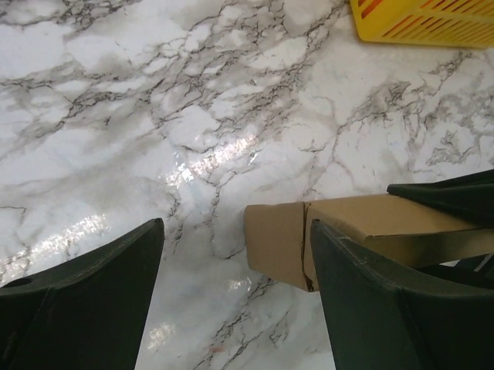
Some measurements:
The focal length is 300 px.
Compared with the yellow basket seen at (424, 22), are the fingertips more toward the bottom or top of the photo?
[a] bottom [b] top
a
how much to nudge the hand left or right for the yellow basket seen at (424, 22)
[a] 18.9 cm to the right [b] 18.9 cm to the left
a
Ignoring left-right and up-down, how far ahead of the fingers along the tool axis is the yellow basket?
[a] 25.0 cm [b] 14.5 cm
a
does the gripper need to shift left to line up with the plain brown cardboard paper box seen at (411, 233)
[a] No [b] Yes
a
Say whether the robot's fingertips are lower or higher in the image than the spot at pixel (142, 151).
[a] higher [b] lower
b
